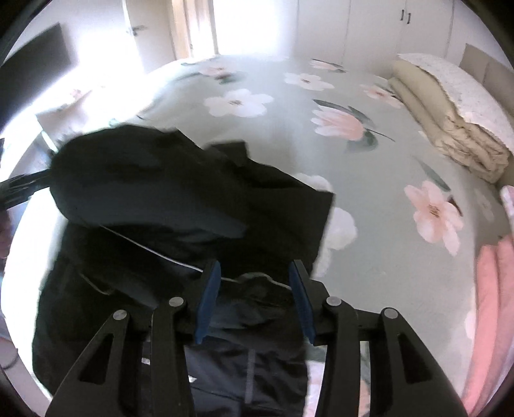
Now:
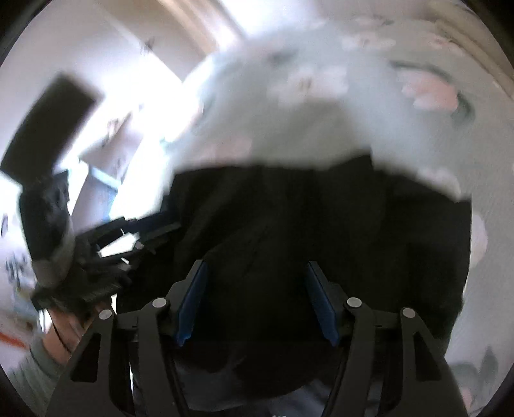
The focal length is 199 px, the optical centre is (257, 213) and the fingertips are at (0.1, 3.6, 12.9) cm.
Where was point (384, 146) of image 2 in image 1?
[272, 154]
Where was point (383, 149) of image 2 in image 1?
[269, 156]
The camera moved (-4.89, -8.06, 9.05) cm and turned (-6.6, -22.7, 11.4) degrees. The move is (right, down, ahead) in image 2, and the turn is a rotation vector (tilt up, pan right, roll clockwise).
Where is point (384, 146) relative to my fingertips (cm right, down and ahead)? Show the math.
Same point in image 1: (272, 154)
Lens distortion: too large to triangulate
Estimated depth ~ 25.0 cm
Right of the camera ~ 19.7 cm
Down from the camera ~ -10.4 cm
From the fingertips = (right, down, depth) - fingertips = (19.7, -10.4, 25.0) - (0.1, 3.6, 12.9) = (19.6, -14.0, 12.1) cm
Between the fingers? no
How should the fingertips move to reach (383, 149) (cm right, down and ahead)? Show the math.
Same point in image 1: (269, 156)
Lens distortion: too large to triangulate
Estimated depth ~ 24.9 cm
Right of the camera ~ 19.2 cm
Down from the camera ~ -9.8 cm
From the fingertips = (right, down, depth) - fingertips = (19.2, -9.8, 24.9) - (0.1, 3.6, 12.9) = (19.1, -13.4, 12.0) cm
Between the fingers? no
